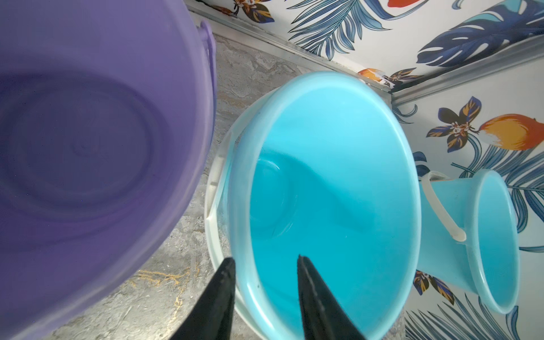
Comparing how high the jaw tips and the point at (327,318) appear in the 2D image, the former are higher.
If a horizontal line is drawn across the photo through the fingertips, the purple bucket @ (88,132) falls above it.
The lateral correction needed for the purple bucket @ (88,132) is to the left.
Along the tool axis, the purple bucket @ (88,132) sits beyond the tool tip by 0.15 m.
